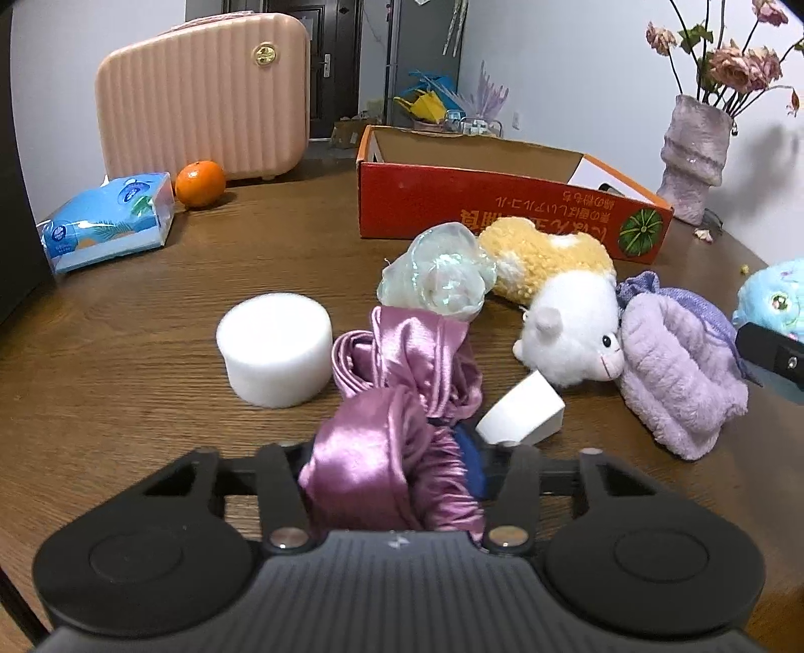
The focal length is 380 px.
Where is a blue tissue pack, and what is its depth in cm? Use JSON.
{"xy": [108, 221], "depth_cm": 26.4}
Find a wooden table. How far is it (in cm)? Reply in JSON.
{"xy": [125, 381], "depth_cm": 18.3}
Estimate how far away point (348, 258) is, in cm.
30.2
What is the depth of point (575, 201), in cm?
30.6
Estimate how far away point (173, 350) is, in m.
0.207
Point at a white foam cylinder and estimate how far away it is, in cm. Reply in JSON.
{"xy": [274, 346], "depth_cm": 17.0}
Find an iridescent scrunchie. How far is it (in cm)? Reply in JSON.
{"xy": [437, 277], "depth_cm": 20.0}
